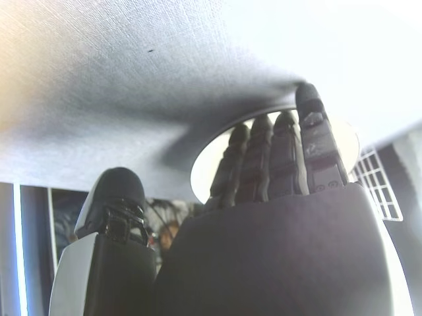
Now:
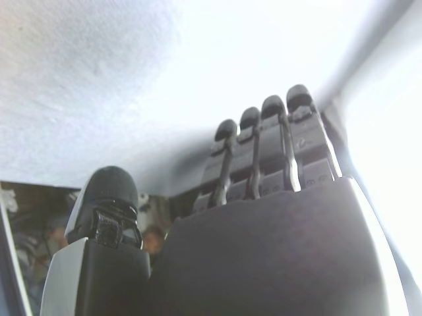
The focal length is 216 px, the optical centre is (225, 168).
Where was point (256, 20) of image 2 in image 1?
[411, 58]
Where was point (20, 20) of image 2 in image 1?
[152, 40]
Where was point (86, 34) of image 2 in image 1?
[219, 62]
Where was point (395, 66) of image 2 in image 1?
out of view
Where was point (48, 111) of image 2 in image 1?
[139, 135]
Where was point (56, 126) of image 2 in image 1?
[141, 147]
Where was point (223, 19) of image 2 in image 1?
[378, 55]
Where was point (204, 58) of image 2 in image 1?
[326, 94]
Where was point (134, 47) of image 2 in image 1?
[262, 79]
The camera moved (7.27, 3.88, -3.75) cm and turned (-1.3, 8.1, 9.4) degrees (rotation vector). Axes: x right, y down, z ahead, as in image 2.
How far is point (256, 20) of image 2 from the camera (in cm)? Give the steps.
In image 1: (411, 58)
Lens distortion: small
Without the rotation = (411, 58) rotated by (1.3, -8.1, -9.4) degrees = (347, 38)
Disparity in x = 347 - 256 = 91 px
Pixels from centre = 347 - 225 = 122 px
Depth = (focal length * move right - pixels from centre * move ahead) / disparity = (216 * 7.27 - 122 * (-3.75)) / 91 = (1570.32 - (-457.5)) / 91 = 2027.82 / 91 = 22.3 cm
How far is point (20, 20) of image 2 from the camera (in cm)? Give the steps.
In image 1: (152, 40)
Lens distortion: too large to triangulate
Depth by eye: about 13.3 cm
